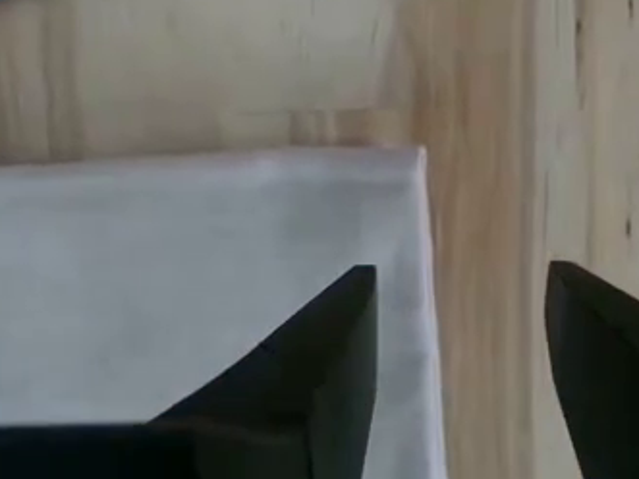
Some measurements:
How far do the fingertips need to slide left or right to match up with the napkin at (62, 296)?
left: 9.5 cm
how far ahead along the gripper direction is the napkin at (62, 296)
about 4.0 cm
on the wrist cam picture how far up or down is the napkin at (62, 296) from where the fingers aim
down: 2.6 cm
